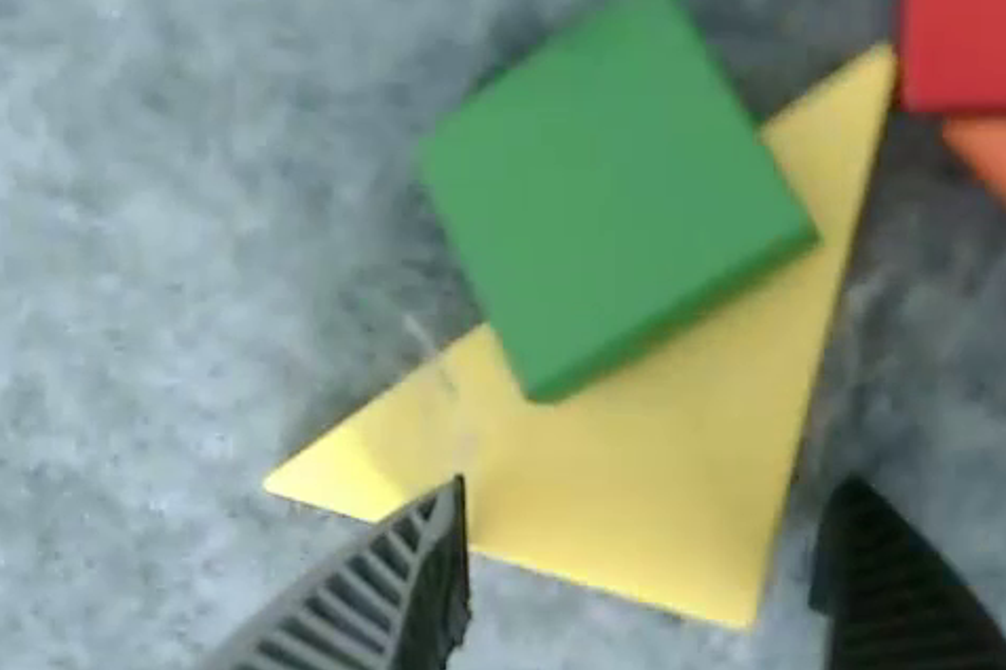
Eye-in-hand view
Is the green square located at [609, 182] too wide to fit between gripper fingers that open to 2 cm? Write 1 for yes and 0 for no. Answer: 1
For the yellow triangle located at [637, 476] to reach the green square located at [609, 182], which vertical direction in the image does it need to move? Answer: up
